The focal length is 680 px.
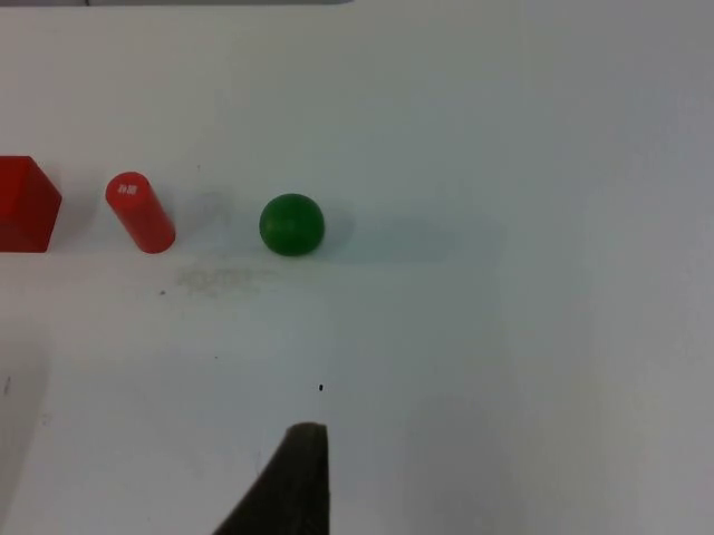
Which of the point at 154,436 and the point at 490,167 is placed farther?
the point at 490,167

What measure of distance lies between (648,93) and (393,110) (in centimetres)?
20.0

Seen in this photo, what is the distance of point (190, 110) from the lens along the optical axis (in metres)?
0.550

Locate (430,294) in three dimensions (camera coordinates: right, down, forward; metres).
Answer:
(0.051, 0.006, 0.462)

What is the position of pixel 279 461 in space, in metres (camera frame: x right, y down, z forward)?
(-0.011, 0.026, 0.099)

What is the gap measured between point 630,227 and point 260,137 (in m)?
0.283

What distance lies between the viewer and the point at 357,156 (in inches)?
20.54

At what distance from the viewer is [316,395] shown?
43.2 centimetres

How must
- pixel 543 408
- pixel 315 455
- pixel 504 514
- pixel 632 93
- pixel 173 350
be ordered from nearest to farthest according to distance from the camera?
pixel 315 455, pixel 504 514, pixel 543 408, pixel 173 350, pixel 632 93

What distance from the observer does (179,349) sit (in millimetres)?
452

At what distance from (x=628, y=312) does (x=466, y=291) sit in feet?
0.345

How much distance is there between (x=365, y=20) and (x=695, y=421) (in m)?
0.409

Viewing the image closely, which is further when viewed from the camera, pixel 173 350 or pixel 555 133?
pixel 555 133

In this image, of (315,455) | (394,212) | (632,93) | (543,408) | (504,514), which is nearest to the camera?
(315,455)

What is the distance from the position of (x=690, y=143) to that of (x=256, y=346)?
1.160ft

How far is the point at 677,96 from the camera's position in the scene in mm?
535

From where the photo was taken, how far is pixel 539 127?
0.526 metres

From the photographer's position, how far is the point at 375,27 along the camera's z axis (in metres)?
0.586

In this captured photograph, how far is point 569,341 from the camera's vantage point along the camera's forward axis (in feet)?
1.448

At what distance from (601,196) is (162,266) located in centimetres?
31.8

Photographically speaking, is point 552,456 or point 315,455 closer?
point 315,455

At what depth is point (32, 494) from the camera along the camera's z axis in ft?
1.351

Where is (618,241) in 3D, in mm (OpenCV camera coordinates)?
(182, -32, 475)
